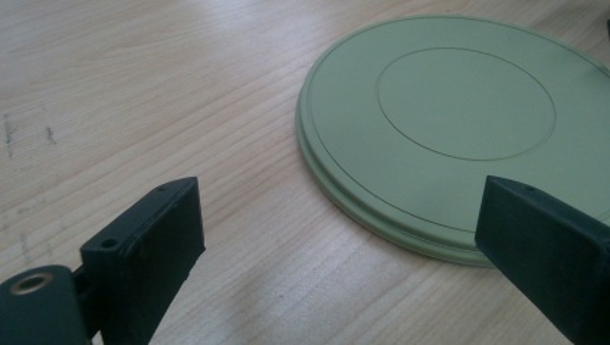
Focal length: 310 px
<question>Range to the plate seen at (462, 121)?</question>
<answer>Roughly 15.4 cm</answer>
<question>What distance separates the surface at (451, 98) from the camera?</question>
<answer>Roughly 16.4 cm</answer>
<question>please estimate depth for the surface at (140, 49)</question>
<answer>Roughly 22.9 cm</answer>
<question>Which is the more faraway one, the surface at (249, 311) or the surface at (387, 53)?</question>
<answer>The surface at (387, 53)</answer>
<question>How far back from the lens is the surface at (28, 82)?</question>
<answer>Roughly 21.4 cm</answer>
